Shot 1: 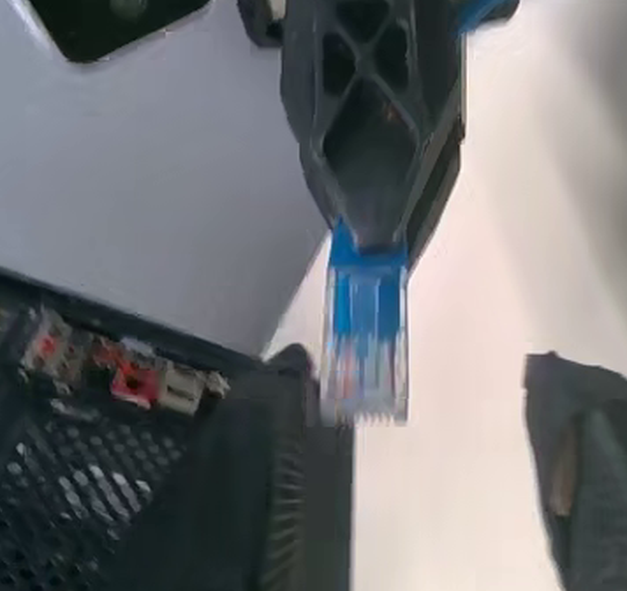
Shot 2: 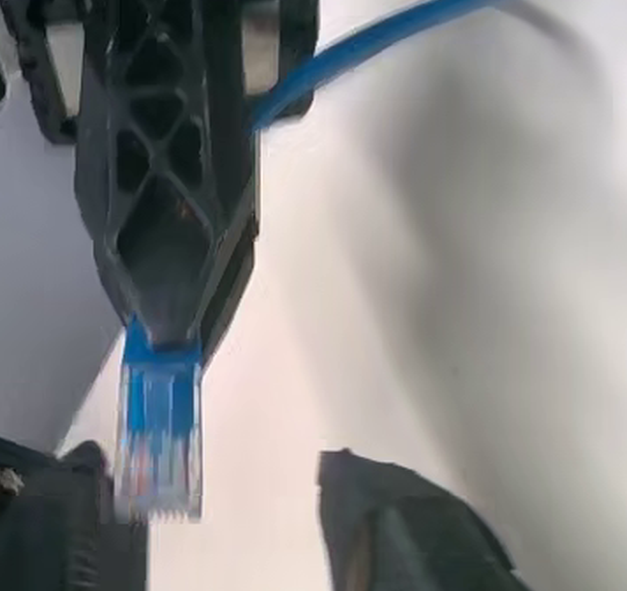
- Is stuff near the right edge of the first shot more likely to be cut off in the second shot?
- No.
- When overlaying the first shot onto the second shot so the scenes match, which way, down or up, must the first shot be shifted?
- Down.
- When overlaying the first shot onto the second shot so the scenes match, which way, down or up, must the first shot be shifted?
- Down.
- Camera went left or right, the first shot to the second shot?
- Right.
